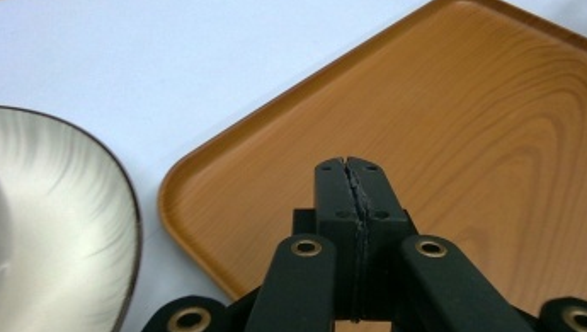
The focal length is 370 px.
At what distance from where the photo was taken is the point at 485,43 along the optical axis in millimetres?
325

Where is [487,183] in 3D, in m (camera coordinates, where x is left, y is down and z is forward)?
(-0.120, 0.011, 0.221)

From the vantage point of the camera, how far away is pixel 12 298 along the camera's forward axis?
0.161m

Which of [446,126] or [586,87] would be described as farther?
[586,87]

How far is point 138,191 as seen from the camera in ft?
0.677

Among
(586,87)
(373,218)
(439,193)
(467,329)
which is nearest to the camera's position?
(467,329)

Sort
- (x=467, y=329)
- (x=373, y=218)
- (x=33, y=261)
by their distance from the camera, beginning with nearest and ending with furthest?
(x=467, y=329), (x=373, y=218), (x=33, y=261)

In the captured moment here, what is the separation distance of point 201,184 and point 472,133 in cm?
18.2

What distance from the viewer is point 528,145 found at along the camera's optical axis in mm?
245

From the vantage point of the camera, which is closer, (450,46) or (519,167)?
(519,167)

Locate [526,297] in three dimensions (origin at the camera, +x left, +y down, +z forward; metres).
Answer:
(-0.116, 0.065, 0.177)

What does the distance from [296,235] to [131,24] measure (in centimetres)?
29.2

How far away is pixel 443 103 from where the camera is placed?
0.877 feet

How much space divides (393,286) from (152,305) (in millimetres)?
129

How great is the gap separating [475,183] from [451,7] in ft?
0.743

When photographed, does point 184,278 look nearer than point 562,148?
Yes

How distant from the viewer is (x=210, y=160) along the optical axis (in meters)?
0.215

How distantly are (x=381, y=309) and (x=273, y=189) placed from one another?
13.2cm

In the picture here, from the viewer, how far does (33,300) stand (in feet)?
0.526

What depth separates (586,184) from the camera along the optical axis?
0.226 m

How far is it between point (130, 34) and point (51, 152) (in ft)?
0.463

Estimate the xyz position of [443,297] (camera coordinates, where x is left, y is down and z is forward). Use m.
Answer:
(-0.024, 0.021, 0.057)

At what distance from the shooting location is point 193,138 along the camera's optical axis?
9.18 inches
